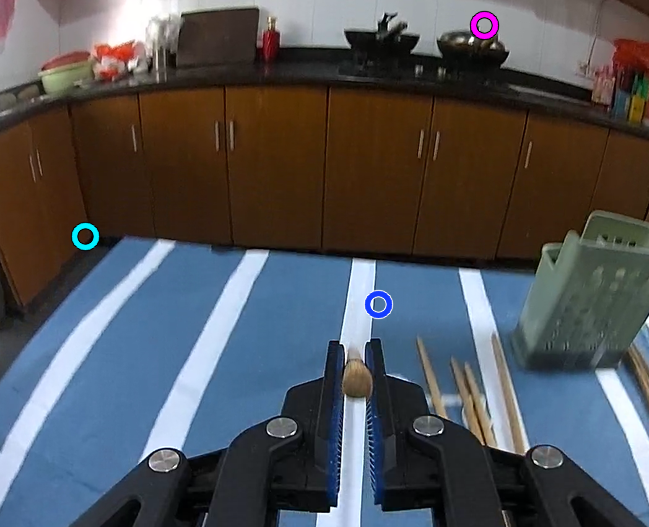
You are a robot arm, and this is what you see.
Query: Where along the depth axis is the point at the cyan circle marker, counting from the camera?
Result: 158.1 centimetres
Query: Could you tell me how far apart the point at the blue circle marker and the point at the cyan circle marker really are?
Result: 170.2 centimetres
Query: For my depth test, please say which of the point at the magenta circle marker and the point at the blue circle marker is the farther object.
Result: the point at the magenta circle marker
